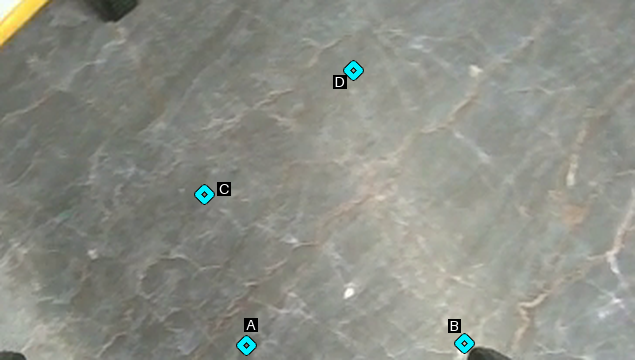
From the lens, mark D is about 12.5in away.
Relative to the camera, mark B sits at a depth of 13.0in.
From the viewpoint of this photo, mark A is 12.1in away.
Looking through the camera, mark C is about 11.9in away.
